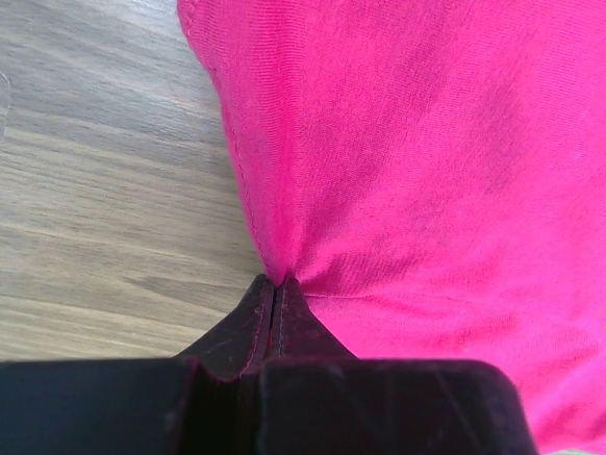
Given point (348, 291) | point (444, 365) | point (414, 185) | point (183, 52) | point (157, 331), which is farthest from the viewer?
point (157, 331)

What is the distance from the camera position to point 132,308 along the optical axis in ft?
0.55

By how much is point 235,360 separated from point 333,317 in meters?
0.09

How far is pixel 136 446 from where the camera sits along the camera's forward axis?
0.095ft

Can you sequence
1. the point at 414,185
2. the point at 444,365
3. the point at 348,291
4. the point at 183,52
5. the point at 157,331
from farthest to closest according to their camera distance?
1. the point at 157,331
2. the point at 348,291
3. the point at 414,185
4. the point at 183,52
5. the point at 444,365

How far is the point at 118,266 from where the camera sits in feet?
0.50

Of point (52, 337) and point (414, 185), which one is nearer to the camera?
point (414, 185)

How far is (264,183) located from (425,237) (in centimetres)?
5.8

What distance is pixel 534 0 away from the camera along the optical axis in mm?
97

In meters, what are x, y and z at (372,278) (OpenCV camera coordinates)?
(0.025, 0.018, 0.145)

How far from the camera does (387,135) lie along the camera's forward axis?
0.12 meters

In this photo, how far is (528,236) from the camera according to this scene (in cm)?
14.1

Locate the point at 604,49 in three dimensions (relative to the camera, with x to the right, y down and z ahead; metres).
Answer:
(0.076, -0.045, 0.104)

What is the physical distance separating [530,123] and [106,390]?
0.409 feet

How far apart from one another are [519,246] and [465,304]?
0.101ft

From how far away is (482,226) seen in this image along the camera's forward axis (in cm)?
13.8

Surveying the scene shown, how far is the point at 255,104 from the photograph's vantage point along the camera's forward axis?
0.11 metres

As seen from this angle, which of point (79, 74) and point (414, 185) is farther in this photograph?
point (414, 185)

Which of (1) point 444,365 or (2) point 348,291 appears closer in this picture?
(1) point 444,365

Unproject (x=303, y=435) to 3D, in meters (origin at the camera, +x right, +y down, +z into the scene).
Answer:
(0.000, 0.015, 0.030)

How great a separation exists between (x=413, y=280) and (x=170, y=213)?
0.09 metres

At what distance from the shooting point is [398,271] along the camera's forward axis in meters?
0.14

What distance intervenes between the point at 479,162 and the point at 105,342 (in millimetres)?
172
